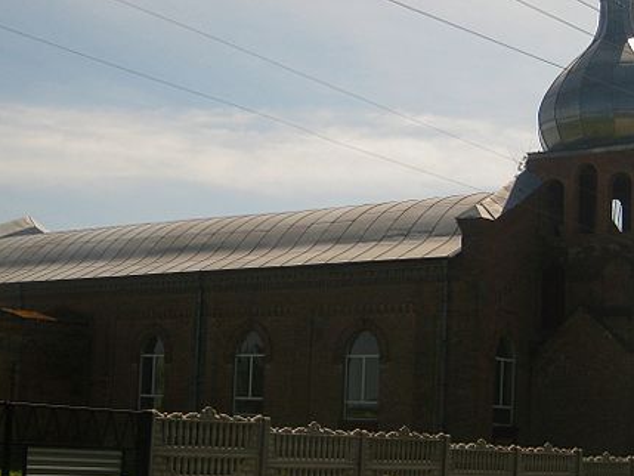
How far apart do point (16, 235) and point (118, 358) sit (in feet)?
38.2

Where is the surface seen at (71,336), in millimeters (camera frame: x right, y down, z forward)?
(-7768, 3115, 40786)

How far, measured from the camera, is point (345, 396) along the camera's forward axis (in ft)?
112

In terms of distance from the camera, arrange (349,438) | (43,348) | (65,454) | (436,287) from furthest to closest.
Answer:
1. (43,348)
2. (436,287)
3. (349,438)
4. (65,454)

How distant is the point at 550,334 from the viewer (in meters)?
34.8

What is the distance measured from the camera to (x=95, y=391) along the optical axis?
41041 mm

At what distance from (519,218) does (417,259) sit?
11.4 ft

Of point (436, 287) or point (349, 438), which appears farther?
point (436, 287)

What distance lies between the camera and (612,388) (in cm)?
3339

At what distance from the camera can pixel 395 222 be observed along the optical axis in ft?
118

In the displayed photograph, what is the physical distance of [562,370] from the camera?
3404 cm

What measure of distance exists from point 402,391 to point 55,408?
18.6m

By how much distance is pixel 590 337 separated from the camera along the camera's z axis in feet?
111

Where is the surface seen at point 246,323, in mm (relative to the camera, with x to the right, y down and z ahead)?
(-2024, 2427, 36717)

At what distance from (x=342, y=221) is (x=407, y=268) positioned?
5129 millimetres

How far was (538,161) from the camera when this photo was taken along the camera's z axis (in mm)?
36799

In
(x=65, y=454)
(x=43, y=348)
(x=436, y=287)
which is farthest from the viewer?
(x=43, y=348)

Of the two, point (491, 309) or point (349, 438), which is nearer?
point (349, 438)

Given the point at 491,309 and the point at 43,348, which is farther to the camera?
the point at 43,348

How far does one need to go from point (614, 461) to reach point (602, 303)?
1068 centimetres

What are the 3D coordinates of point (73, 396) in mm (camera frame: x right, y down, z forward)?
(-7769, 5064, 40980)

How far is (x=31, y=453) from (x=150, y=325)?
26087mm

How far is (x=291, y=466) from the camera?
17002 millimetres
